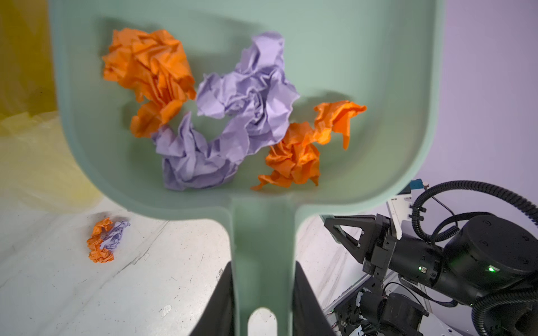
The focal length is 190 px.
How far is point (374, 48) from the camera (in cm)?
9.2
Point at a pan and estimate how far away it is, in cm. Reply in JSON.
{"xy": [363, 72], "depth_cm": 9.5}
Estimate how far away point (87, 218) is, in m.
0.30
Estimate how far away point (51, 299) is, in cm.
27.0
